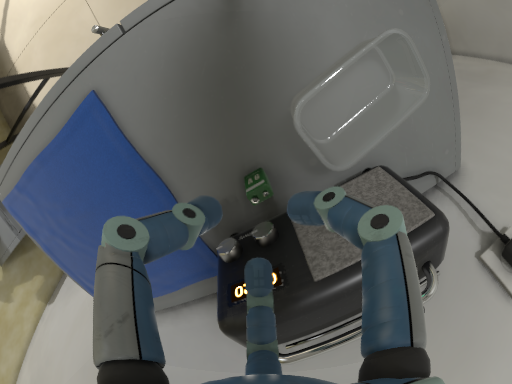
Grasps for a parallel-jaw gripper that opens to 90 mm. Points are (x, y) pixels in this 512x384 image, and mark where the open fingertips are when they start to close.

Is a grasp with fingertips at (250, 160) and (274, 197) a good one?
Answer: Yes

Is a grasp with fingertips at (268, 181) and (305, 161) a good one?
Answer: No

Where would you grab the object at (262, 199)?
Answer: [[230, 184], [283, 182]]

